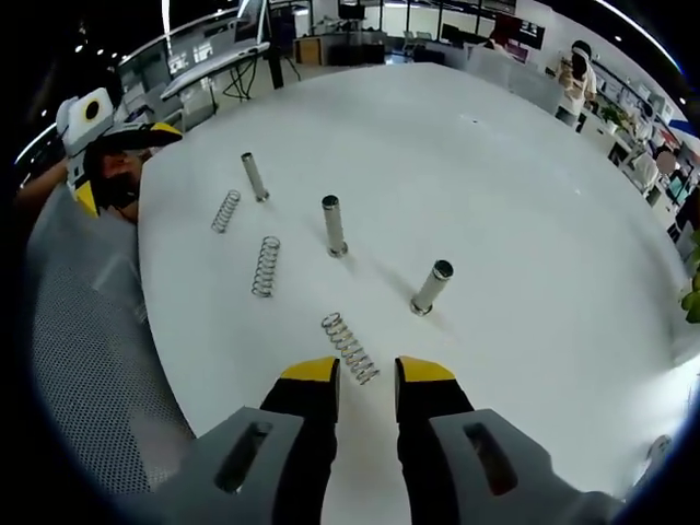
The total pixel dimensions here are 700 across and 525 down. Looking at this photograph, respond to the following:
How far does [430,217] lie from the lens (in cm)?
21.8

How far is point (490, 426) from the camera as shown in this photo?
0.046 metres

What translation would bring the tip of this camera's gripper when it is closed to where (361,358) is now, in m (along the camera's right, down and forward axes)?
(-0.002, 0.007, 0.023)

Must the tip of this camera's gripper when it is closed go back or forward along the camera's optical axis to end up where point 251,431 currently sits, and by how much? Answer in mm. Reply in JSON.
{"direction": "back", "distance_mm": 76}

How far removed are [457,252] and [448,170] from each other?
129mm

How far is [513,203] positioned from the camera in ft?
0.764

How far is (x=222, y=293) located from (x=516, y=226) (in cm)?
30.3

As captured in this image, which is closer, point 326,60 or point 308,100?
point 308,100

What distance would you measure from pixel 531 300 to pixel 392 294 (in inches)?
5.19

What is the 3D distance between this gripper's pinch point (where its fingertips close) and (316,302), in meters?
0.065

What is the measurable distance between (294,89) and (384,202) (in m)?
0.511

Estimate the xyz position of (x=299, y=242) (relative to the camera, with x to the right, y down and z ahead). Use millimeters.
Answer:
(-54, -15, 203)

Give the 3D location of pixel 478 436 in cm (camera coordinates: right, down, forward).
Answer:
(3.5, 5.2, 4.5)

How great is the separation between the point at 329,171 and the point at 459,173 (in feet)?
0.533

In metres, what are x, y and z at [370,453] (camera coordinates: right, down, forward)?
(0.007, 0.127, 0.111)

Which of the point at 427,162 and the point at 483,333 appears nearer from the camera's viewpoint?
the point at 483,333

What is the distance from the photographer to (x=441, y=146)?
11.73 inches

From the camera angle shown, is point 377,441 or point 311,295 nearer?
point 377,441

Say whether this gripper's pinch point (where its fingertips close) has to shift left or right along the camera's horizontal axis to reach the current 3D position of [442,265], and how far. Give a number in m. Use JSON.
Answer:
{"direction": "right", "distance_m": 0.043}

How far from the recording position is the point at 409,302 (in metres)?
0.171

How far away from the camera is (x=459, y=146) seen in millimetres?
301

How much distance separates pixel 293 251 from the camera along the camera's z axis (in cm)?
19.8

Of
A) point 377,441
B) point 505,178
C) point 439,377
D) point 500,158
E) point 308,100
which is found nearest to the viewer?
point 439,377

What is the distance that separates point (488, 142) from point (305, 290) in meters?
0.375

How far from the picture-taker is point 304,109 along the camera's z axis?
15.05 inches

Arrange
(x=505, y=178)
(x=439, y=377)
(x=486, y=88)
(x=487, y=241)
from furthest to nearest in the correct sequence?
(x=486, y=88) → (x=505, y=178) → (x=487, y=241) → (x=439, y=377)

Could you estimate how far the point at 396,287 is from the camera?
7.01 inches
